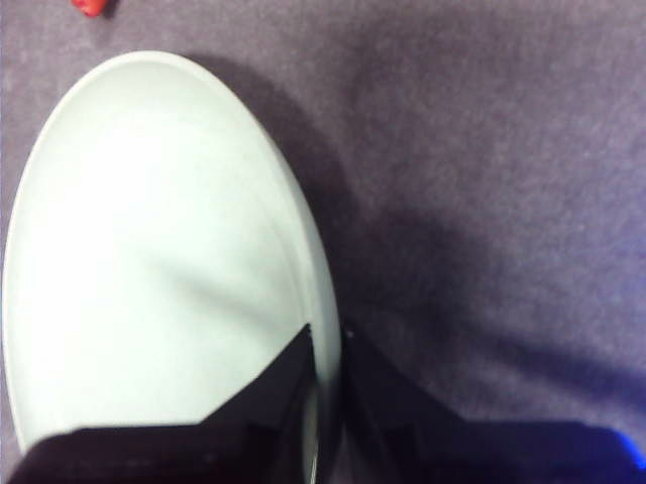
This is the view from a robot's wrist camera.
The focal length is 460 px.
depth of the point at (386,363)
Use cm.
10.1

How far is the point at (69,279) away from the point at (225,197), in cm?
10.1

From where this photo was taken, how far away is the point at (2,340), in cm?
23.6

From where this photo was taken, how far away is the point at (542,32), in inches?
4.7

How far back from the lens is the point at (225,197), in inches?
6.4

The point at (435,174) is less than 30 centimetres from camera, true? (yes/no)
Yes.

